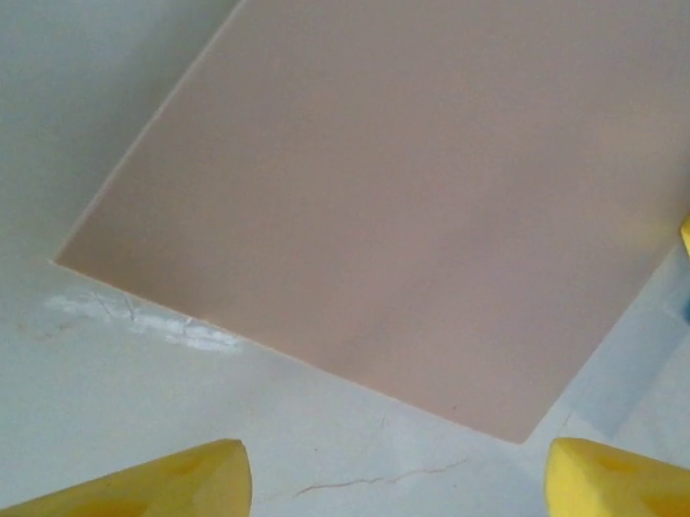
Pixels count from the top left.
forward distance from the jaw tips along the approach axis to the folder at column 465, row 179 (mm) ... 88
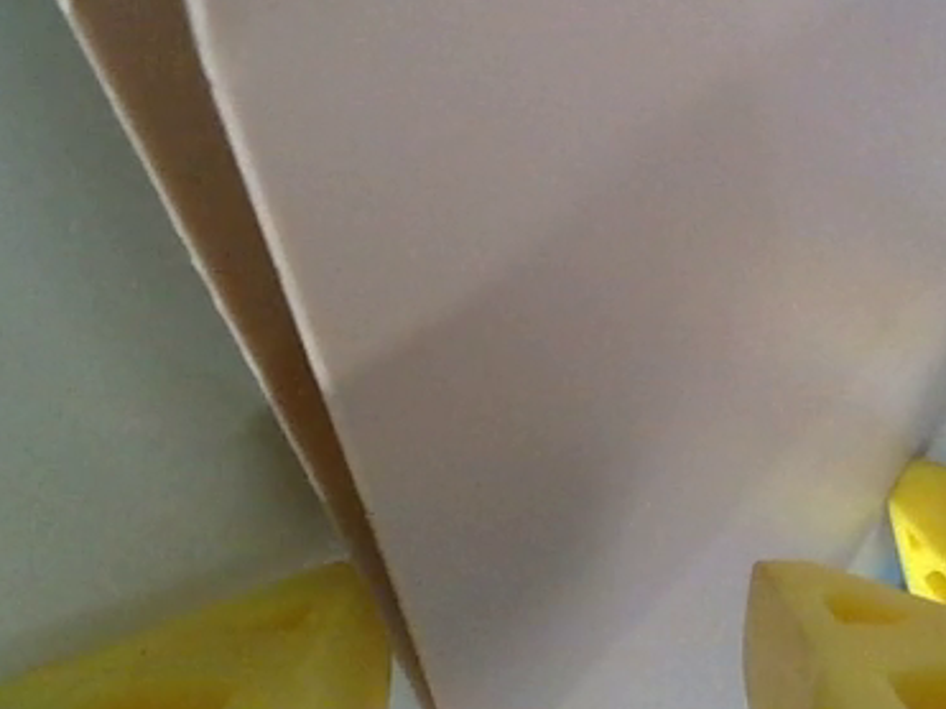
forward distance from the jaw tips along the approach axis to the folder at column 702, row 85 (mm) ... 48
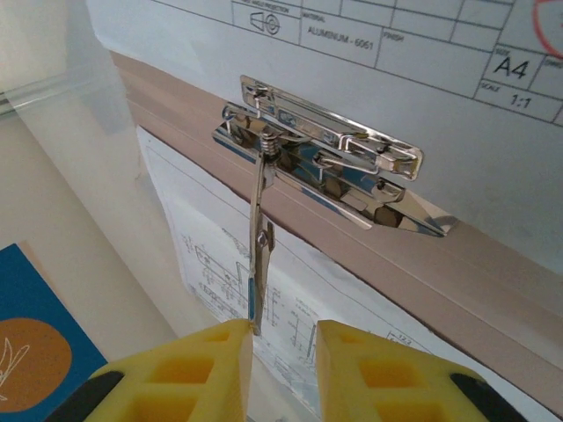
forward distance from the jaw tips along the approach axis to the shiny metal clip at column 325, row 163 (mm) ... 45
